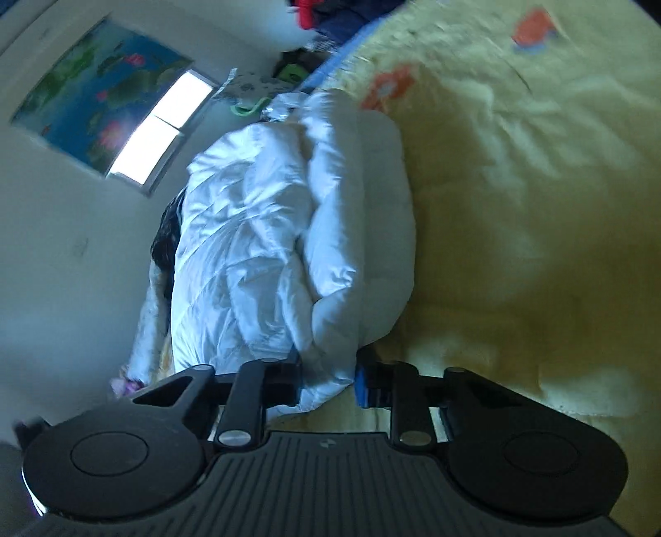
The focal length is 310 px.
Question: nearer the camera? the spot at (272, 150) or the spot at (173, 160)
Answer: the spot at (272, 150)

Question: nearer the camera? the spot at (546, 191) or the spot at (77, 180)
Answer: the spot at (546, 191)

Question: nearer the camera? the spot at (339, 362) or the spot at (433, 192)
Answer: the spot at (339, 362)

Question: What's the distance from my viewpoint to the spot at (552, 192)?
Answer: 109 millimeters

